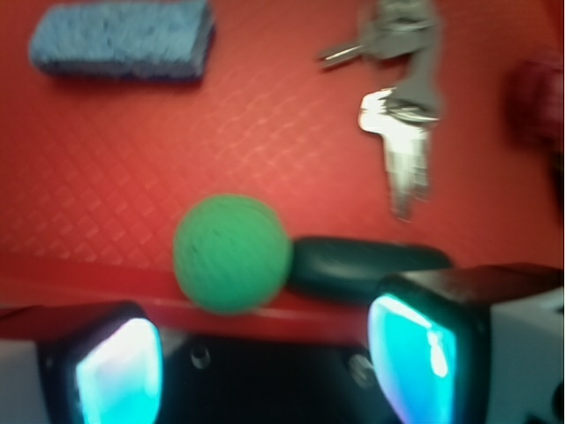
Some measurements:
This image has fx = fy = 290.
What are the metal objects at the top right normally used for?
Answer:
Opening locks
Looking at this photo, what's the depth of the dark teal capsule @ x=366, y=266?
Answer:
The dark teal capsule @ x=366, y=266 sits about 10.5 cm away.
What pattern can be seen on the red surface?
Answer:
A raised diamond-like grid
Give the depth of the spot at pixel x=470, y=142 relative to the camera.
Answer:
Roughly 13.1 cm from the viewpoint.
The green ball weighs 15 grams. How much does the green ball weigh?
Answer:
The green ball weighs 15 grams.
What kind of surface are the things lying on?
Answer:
They are lying on a red, textured surface.
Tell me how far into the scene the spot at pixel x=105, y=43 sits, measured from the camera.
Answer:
Approximately 10.1 cm.
